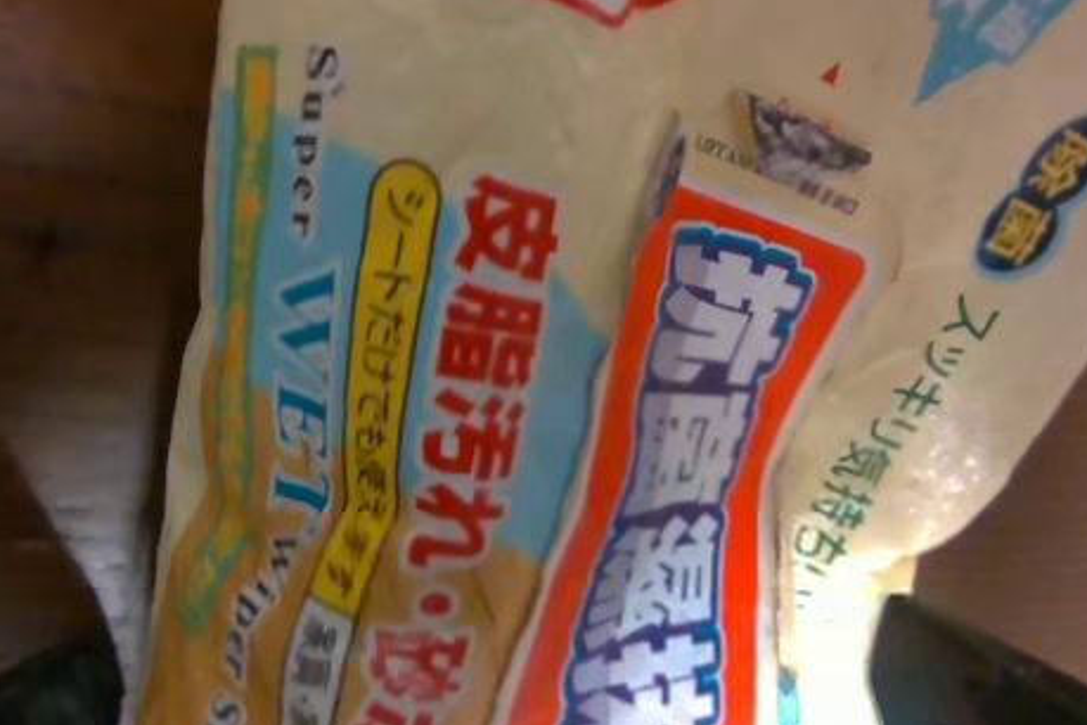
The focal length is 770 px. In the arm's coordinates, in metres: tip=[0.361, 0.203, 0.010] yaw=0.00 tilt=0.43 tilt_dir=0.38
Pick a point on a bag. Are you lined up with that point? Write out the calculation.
Bag: at (676, 254)
Spot straight below the gripper: (465, 686)
Offset right in the picture ≈ 0.015 m
Offset up in the picture ≈ 0.053 m
Picture right, in the arm's axes = (cos(yaw), sin(yaw)) = (cos(0.00), sin(0.00)) = (1.000, 0.000)
Picture up, in the arm's axes = (-sin(yaw), cos(yaw)) = (0.000, 1.000)
Move = offset right × picture right + offset up × picture up = 0.015 × (1.000, 0.000) + 0.053 × (0.000, 1.000) = (0.015, 0.053) m
New position = tip + move = (0.361, 0.203) + (0.015, 0.053) = (0.376, 0.256) m
Distance to move = √(0.015² + 0.053²) = 0.055 m
Lined up (within 0.02 m)? 0.055 ≥ 0.02, so no
